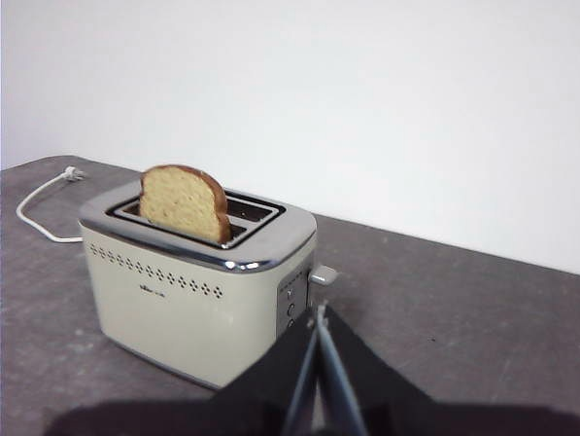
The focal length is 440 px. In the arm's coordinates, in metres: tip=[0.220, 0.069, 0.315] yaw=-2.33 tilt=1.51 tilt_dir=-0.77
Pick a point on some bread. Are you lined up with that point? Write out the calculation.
Bread: pixel (182, 199)
Going straight down, the gripper lands: below the image
Error right in the image ≈ -0.129 m
Error up in the image ≈ 0.323 m
Image right, in the arm's axes = (cos(yaw), sin(yaw)) = (cos(-2.33), sin(-2.33)) = (-0.688, -0.725)
Image up, in the arm's axes = (-sin(yaw), cos(yaw)) = (0.725, -0.688)
Move = error right × image right + error up × image up = -0.129 × (-0.688, -0.725) + 0.323 × (0.725, -0.688) = (0.323, -0.129) m
New position = tip + move = (0.220, 0.069) + (0.323, -0.129) = (0.543, -0.060) m
Distance to move = √(0.323² + (-0.129)²) = 0.348 m
Lined up (within 0.02 m)? 0.348 ≥ 0.02, so no
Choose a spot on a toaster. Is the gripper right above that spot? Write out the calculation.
Toaster: pixel (197, 306)
Going straight down, the gripper lands: below the image
Error right in the image ≈ -0.095 m
Error up in the image ≈ 0.254 m
Image right, in the arm's axes = (cos(yaw), sin(yaw)) = (cos(-2.33), sin(-2.33)) = (-0.688, -0.725)
Image up, in the arm's axes = (-sin(yaw), cos(yaw)) = (0.725, -0.688)
Move = error right × image right + error up × image up = -0.095 × (-0.688, -0.725) + 0.254 × (0.725, -0.688) = (0.250, -0.106) m
New position = tip + move = (0.220, 0.069) + (0.250, -0.106) = (0.470, -0.037) m
Distance to move = √(0.250² + (-0.106)²) = 0.272 m
Lined up (within 0.02 m)? 0.272 ≥ 0.02, so no
